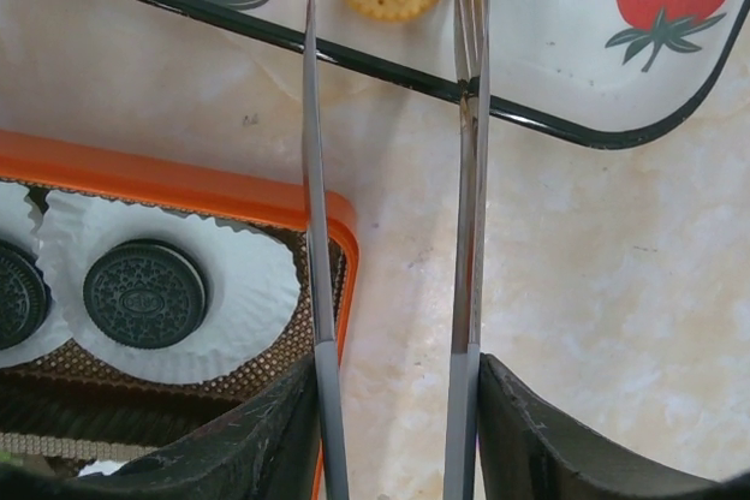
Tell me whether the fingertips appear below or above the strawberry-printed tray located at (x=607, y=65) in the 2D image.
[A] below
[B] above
A
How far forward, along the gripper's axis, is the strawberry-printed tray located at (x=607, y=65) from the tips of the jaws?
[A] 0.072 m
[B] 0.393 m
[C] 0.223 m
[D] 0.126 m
D
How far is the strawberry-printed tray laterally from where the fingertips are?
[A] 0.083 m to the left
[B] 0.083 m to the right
B
